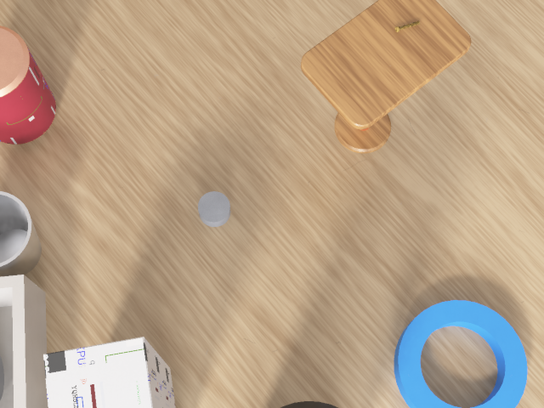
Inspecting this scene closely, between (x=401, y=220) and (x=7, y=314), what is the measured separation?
1.254ft

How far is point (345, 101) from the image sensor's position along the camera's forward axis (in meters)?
0.652

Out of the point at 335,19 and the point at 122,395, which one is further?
the point at 335,19

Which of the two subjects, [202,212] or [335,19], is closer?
[202,212]

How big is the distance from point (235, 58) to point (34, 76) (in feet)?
0.687

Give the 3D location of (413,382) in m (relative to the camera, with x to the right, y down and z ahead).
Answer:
(0.125, 0.158, 0.718)

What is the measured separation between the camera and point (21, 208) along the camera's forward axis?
2.333 ft

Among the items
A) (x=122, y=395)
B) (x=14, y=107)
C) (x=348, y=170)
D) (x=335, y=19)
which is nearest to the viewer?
(x=122, y=395)

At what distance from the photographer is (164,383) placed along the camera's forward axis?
2.162 ft

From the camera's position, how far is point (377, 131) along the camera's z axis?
80.9 centimetres

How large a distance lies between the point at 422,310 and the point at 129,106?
0.352 meters

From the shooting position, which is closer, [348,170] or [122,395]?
[122,395]

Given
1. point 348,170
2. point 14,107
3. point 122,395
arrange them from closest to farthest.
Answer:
point 122,395 < point 14,107 < point 348,170

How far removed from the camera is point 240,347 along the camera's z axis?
74.8 cm

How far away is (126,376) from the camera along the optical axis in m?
0.552

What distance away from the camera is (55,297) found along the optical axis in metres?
0.758

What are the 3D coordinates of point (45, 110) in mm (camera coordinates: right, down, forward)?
(-218, -89, 781)

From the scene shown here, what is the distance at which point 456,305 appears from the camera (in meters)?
0.740

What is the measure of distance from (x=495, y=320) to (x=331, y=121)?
25.1 cm

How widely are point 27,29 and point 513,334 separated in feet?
1.870

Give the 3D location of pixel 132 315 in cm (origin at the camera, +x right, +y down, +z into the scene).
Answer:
(-13.0, 10.4, 75.5)

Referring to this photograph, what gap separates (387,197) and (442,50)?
0.583 ft

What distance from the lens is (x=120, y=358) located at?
555 millimetres
